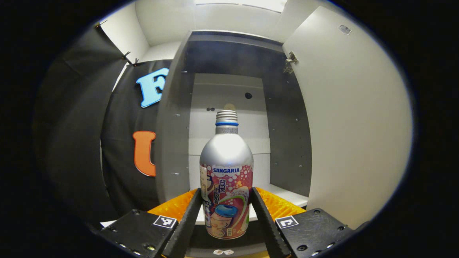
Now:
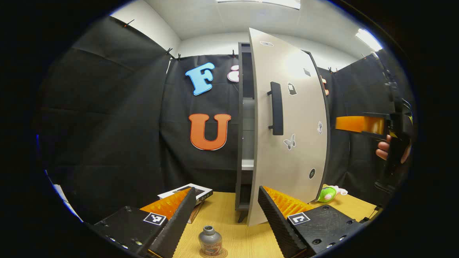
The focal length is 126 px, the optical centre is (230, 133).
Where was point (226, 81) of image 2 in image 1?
hidden
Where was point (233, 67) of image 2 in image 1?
hidden
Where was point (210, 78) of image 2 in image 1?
[162, 86]
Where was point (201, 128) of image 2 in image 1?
[146, 149]
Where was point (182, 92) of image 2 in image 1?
[129, 103]
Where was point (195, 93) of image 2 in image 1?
[143, 104]
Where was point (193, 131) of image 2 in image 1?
[137, 152]
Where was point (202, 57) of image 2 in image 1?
[159, 62]
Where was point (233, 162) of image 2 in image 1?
hidden
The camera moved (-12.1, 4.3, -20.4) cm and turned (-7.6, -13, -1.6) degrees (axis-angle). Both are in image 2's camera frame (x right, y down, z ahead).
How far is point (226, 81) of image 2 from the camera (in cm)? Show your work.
Same point in image 1: hidden, so can't triangulate
Depth by eye ≈ 93.3 cm
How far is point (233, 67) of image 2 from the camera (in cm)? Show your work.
Same point in image 1: hidden, so can't triangulate
Depth by eye ≈ 95.3 cm
